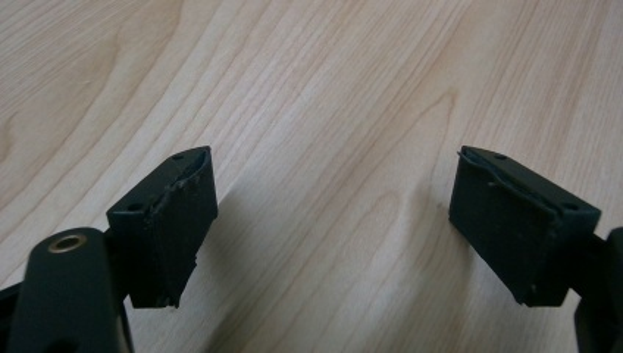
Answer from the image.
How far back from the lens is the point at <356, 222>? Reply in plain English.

The distance from the camera to the point at <356, 222> is 0.101 metres.

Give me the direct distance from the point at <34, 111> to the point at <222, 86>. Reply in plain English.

Taking depth into account, the point at <34, 111> and the point at <222, 86> are 0.070 metres apart.

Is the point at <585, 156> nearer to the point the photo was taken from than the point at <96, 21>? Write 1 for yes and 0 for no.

1

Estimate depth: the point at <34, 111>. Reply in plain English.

The camera sees the point at <34, 111> at a depth of 0.117 metres.

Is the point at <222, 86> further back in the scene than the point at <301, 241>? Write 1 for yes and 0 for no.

1

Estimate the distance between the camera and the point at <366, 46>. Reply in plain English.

Along the camera's viewing axis, the point at <366, 46> is 0.131 metres out.

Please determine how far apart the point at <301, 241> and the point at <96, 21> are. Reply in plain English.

Going straight from the point at <301, 241> to the point at <96, 21> covers 0.132 metres.

